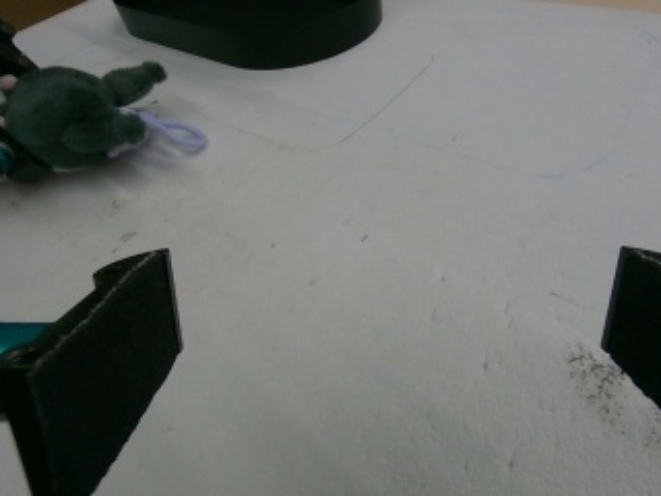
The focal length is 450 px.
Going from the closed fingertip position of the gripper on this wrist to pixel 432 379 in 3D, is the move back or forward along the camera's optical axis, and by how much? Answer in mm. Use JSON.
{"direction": "forward", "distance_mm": 44}

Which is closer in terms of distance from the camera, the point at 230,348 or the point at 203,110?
the point at 230,348

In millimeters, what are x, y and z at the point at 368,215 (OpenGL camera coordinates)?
(19, 16, -218)

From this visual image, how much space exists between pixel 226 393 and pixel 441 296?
0.091 meters

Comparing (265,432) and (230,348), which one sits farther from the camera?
(230,348)

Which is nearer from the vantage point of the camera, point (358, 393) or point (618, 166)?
point (358, 393)

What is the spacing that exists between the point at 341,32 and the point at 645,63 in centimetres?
20.2

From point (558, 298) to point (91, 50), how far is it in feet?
1.531

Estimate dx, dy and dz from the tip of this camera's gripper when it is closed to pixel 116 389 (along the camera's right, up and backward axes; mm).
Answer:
(-45, -16, 41)

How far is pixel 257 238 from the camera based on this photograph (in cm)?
22.1

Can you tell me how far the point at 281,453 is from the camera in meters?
0.149

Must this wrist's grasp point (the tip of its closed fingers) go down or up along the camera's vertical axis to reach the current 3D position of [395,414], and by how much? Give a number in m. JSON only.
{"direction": "down", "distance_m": 0.050}

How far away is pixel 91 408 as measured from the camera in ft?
0.214

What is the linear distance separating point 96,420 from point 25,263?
0.700ft

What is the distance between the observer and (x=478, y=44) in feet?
1.043

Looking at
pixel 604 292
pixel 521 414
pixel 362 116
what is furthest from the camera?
pixel 362 116

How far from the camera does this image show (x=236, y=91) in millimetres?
329

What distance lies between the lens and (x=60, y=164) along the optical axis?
25.3 centimetres

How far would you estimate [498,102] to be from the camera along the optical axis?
26.5 centimetres

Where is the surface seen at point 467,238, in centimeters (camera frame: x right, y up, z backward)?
(6.1, 0.4, -19.7)

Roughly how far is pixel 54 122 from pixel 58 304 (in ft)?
0.327

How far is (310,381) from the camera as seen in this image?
164 mm

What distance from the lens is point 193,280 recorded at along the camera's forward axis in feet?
0.687

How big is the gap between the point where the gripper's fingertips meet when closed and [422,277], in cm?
8.0

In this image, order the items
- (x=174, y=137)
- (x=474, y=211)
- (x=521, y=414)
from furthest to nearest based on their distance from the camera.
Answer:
(x=174, y=137) → (x=474, y=211) → (x=521, y=414)

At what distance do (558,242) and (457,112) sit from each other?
11.2 cm

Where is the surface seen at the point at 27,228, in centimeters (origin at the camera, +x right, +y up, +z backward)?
(-17.2, 1.1, -25.9)
